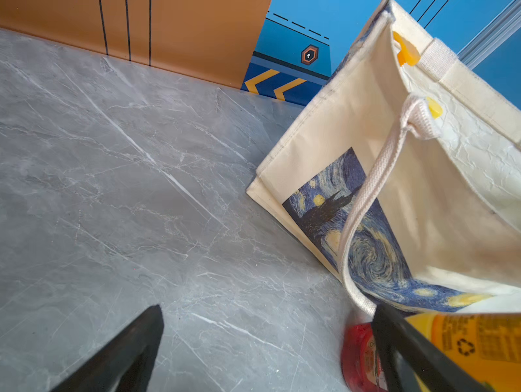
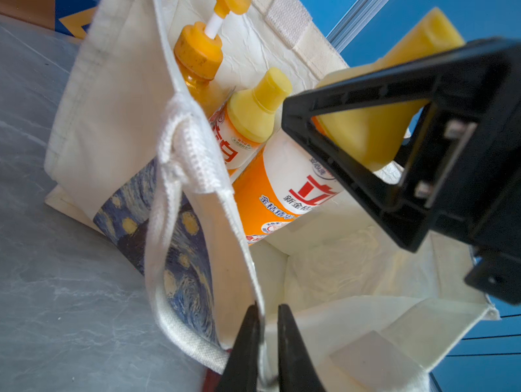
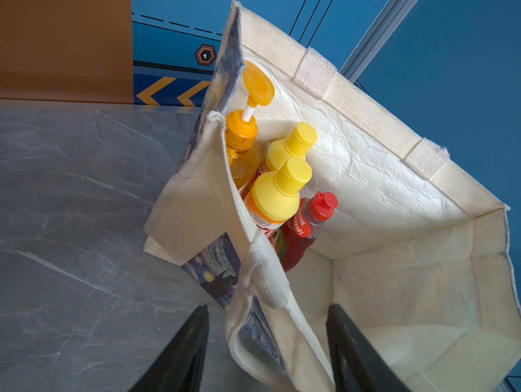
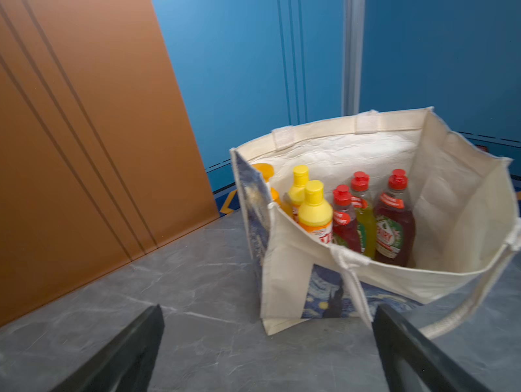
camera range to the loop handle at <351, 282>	21 cm
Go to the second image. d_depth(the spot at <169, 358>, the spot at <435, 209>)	19 cm
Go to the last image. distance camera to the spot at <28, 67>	42 cm
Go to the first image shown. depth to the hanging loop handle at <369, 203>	18 cm
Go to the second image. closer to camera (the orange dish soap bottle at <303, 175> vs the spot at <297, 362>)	The spot at <297, 362>
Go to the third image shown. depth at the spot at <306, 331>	13 cm
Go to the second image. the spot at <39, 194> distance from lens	25 cm
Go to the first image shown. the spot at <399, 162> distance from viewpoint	18 cm
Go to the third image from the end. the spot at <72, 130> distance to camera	17 cm
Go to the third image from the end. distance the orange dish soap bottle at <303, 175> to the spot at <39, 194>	30 cm
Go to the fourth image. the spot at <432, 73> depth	58 cm
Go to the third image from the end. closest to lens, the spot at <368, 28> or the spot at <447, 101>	The spot at <447, 101>
